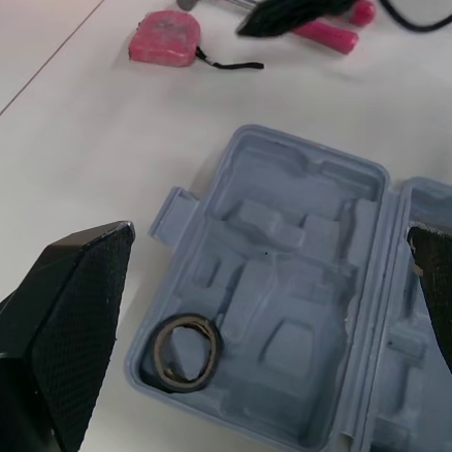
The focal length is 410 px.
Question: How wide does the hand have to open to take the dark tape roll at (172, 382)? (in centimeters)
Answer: Approximately 4.1 cm

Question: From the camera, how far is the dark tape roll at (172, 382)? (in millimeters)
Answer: Approximately 223 mm

